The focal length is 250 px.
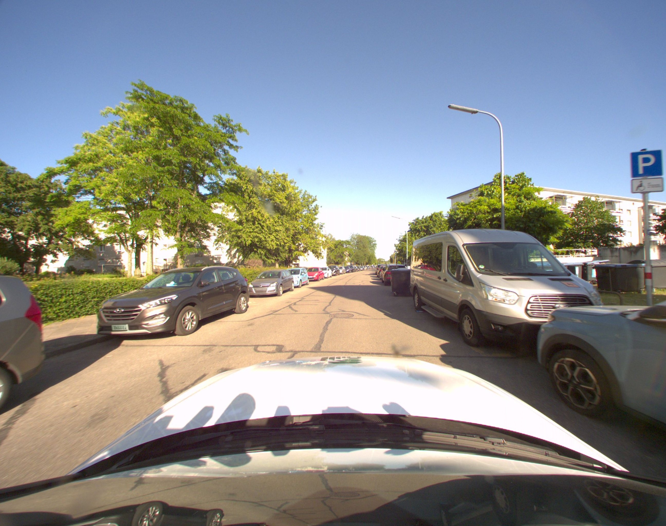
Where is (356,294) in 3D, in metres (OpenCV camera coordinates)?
(0.98, 1.72, 13.02)

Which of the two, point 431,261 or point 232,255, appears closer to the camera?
point 431,261

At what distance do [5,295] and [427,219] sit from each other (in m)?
28.9

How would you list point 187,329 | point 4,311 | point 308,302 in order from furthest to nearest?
point 308,302
point 187,329
point 4,311

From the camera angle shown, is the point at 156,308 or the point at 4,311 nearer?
the point at 4,311

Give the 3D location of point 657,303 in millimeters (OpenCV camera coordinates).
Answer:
(2597, 335, 2021)

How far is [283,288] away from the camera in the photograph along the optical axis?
1408 cm

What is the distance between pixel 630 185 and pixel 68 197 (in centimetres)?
3377

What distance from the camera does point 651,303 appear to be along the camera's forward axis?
205 centimetres

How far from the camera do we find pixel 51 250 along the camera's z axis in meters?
31.2

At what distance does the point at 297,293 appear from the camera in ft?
48.3

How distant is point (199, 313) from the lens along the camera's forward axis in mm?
6418

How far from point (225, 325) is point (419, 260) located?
614cm

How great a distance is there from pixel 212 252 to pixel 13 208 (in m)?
21.6

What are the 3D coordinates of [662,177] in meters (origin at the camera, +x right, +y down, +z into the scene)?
(5.01, -1.29, 3.85)

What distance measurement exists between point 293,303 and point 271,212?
1026 inches

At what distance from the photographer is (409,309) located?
8.64m

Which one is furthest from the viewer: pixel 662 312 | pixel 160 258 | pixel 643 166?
pixel 160 258

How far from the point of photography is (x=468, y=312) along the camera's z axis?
472 centimetres

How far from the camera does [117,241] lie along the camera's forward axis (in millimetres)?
24917

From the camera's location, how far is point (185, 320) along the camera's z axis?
5916 millimetres

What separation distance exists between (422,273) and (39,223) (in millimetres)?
43965

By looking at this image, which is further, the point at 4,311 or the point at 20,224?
the point at 20,224
